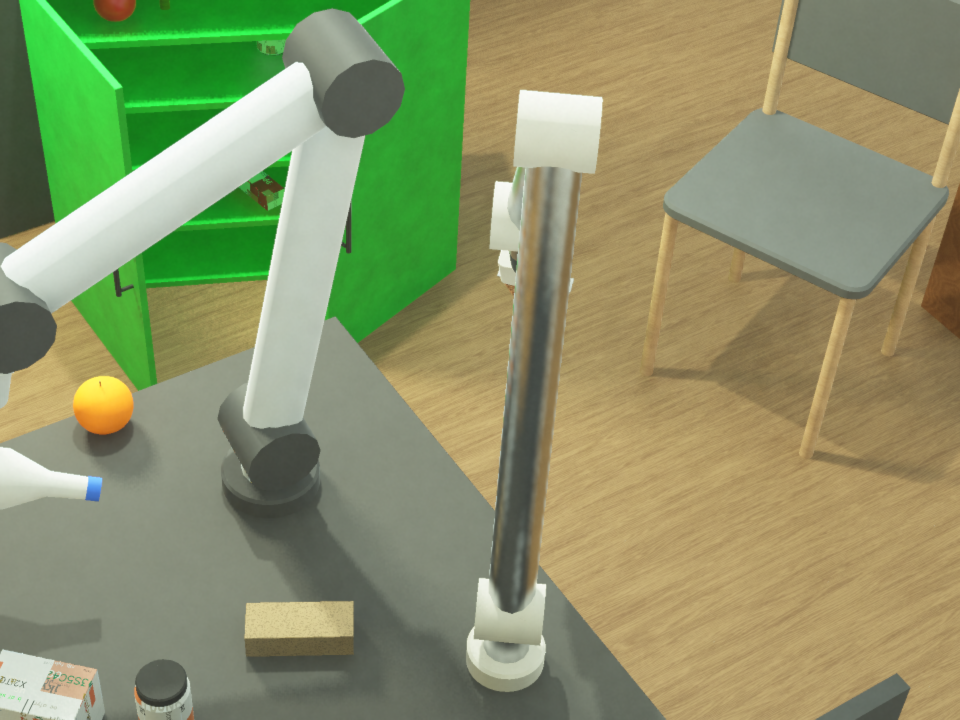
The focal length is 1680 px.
(1) Which has the larger depth value, the surface at <131, 256> or the surface at <297, 489>?
Solution: the surface at <297, 489>
(2) Range to the box seen at <299, 628>?
Solution: roughly 2.12 m
(3) Depth to the surface at <849, 70>, please.
Solution: roughly 3.28 m
(4) Please estimate how far the jar seen at <163, 692> lies from the surface at <131, 256>.
Solution: roughly 0.51 m
(5) How far off is the surface at <329, 145> from whoever took this picture?
Solution: roughly 1.95 m
(6) How far is the surface at <329, 145> from the box seen at <299, 628>?
Solution: roughly 0.62 m
(7) What's the distance to the surface at <348, 146> from the camera position?
Solution: roughly 1.96 m
(8) Could you estimate how far the jar seen at <163, 692> is from the camera?
Solution: roughly 1.96 m
